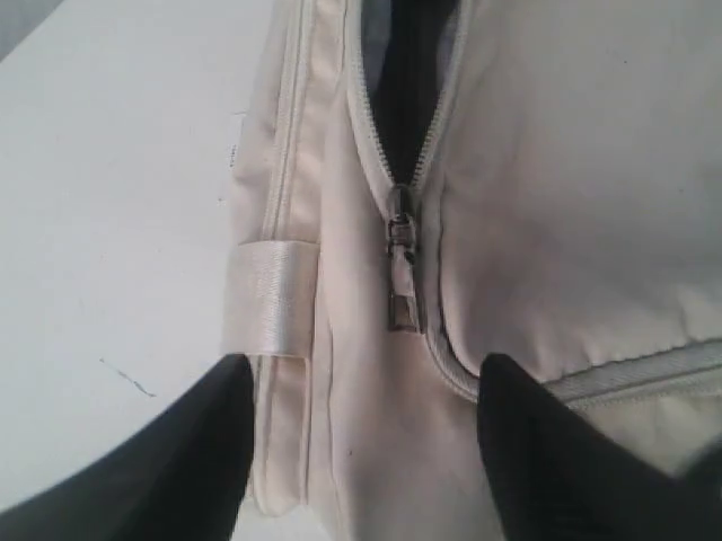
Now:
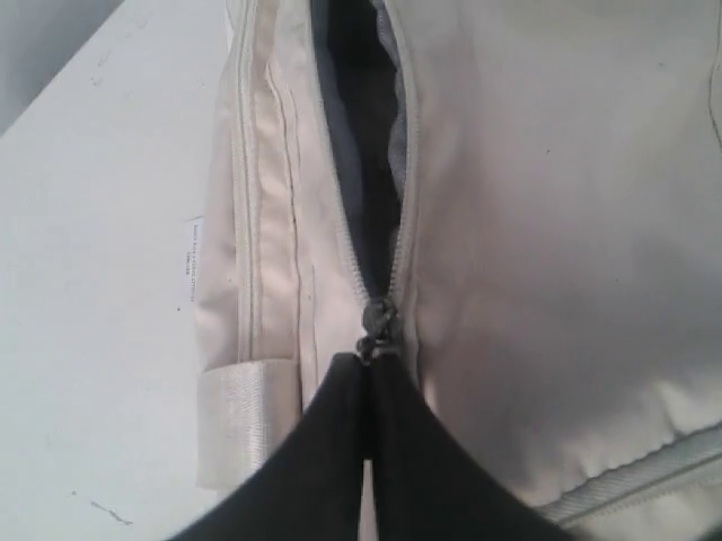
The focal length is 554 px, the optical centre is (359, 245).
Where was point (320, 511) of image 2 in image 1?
on the gripper
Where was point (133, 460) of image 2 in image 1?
[161, 338]
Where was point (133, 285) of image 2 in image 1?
[174, 172]
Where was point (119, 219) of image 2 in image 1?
[165, 103]
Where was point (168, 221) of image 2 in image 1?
[215, 112]
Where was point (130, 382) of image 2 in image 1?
[164, 265]
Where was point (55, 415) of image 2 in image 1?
[89, 286]
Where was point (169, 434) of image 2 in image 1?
[198, 319]
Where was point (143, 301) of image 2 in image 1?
[183, 189]
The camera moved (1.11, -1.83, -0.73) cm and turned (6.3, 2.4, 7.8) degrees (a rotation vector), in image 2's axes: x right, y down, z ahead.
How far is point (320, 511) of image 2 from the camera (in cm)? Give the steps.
In image 1: it moves with the camera, so can't triangulate
Estimated depth ≈ 6.4 cm
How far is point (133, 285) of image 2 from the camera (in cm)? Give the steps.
In image 1: (174, 172)
Lens distortion: small
With the camera's turn undone = (174, 172) rotated by (-6.3, -2.4, -7.8) degrees = (145, 260)
Disparity in y = 260 - 285 = -25 px
Pixels from centre = 260 - 245 = 15 px
Depth = (focal length * move down - pixels from centre * move ahead) / disparity = (554 * (-1.83) - 15 * (-0.73)) / (-25) = (-1013.82 - (-10.95)) / (-25) = -1002.87 / (-25) = 40.1 cm
